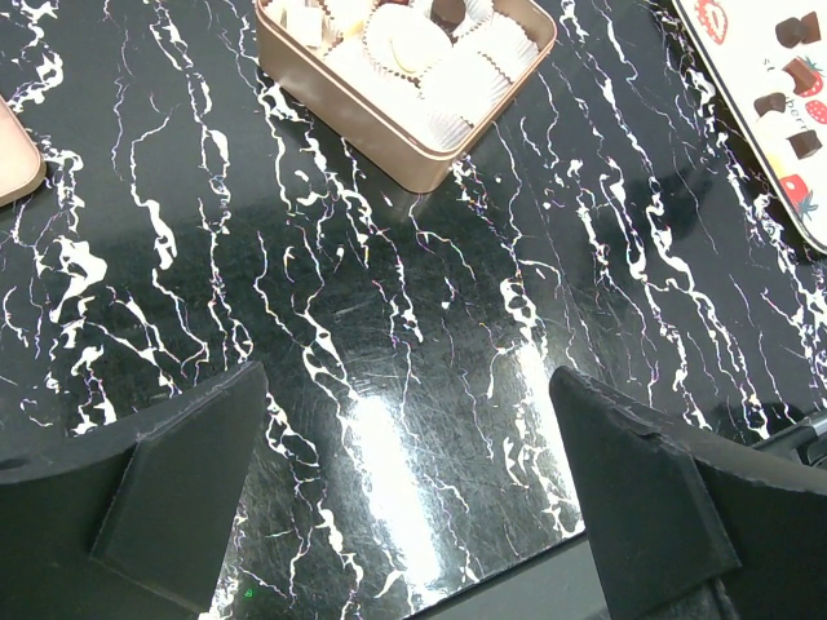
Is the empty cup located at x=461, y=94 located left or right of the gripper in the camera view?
right
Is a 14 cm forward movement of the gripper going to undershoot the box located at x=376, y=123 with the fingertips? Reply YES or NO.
YES
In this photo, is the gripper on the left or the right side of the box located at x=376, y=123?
right
